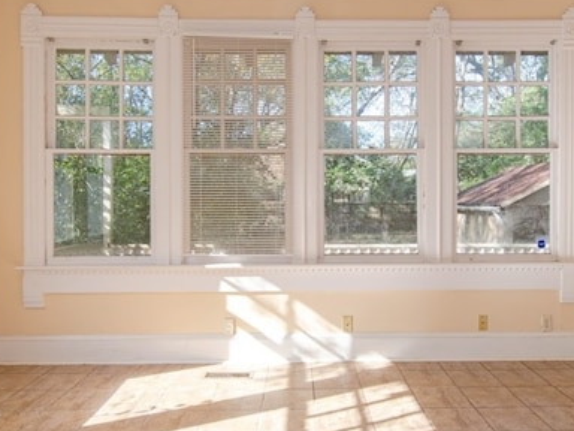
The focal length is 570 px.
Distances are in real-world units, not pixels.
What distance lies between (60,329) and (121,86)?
6.25ft

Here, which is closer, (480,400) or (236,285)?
(480,400)

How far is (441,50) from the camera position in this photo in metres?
4.28

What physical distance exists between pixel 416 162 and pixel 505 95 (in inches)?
34.8

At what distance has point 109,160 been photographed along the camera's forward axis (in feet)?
14.4

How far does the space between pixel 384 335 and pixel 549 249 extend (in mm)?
1467

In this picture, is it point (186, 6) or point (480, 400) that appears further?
point (186, 6)

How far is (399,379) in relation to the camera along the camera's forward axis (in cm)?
392

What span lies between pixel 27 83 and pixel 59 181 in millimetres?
764

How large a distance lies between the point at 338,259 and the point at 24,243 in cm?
237

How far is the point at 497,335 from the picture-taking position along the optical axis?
170 inches

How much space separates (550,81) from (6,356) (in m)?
4.67

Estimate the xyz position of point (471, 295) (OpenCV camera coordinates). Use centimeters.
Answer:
(142, 61, 431)

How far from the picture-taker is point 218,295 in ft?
14.2

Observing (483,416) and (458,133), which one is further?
(458,133)

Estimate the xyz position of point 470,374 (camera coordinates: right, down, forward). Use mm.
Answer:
(1301, 1128, 3995)

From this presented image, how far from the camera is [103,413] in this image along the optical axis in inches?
134

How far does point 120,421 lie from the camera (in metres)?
3.30

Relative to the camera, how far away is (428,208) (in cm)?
433

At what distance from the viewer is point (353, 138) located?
438cm

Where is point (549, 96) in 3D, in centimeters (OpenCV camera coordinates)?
(206, -93, 434)
